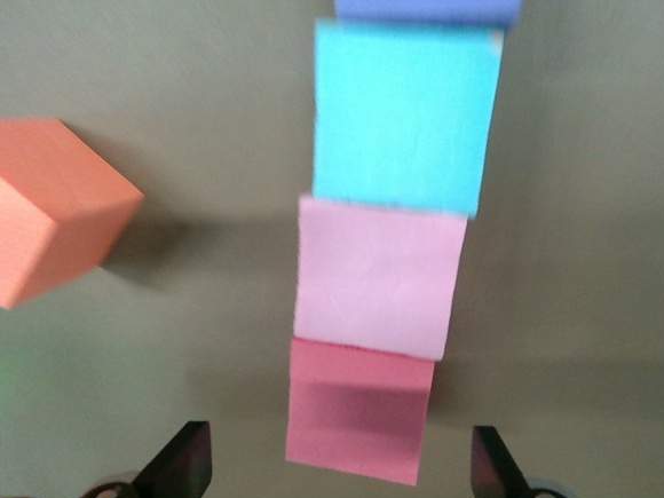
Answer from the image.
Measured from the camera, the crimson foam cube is 19.4 cm away.
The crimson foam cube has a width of 6.1 cm.
